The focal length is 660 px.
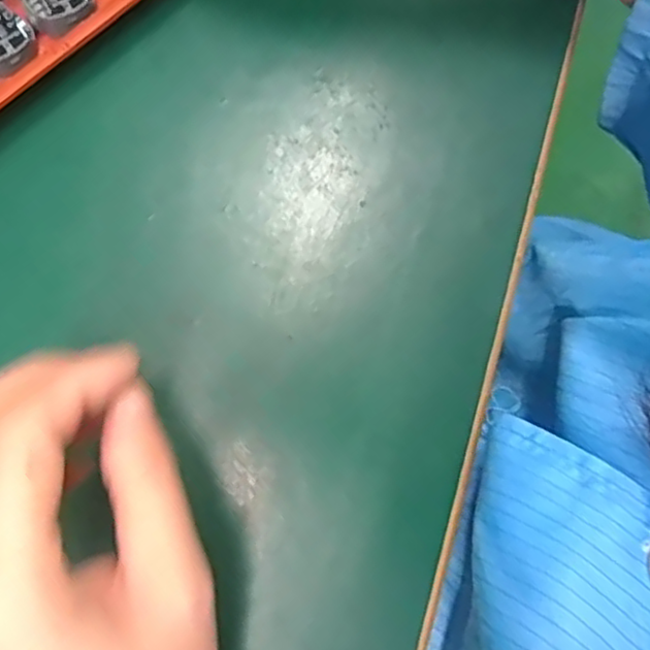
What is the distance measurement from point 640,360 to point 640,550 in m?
0.062

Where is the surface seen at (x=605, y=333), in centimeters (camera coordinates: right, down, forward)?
(9.8, 0.3, 24.1)

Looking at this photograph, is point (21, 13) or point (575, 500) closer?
point (575, 500)

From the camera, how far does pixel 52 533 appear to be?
0.141 metres

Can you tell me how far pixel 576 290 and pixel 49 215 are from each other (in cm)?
21.4

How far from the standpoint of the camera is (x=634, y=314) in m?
0.230

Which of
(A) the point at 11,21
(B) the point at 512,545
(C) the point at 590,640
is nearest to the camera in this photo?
(C) the point at 590,640

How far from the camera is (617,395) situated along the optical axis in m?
0.233

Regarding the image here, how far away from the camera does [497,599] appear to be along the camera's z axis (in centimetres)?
20.3

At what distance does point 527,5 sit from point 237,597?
28.1 cm

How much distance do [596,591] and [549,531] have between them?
0.020 meters

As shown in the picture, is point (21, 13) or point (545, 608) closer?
point (545, 608)

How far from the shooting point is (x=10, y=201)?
0.261 metres

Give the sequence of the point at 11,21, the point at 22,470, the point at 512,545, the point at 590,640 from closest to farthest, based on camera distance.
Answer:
the point at 22,470, the point at 590,640, the point at 512,545, the point at 11,21

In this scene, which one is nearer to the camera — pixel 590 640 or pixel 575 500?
pixel 590 640

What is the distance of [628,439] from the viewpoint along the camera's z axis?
22.3cm

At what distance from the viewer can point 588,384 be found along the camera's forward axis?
0.794 ft

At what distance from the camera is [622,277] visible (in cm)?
23.9

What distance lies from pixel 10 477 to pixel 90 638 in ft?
0.125

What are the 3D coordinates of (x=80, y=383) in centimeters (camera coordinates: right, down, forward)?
(-6.1, 1.5, 16.3)

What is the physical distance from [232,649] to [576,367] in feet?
0.535

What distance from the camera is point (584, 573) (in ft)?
0.659

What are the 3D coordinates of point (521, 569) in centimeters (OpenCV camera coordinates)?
(5.8, 7.2, 20.5)
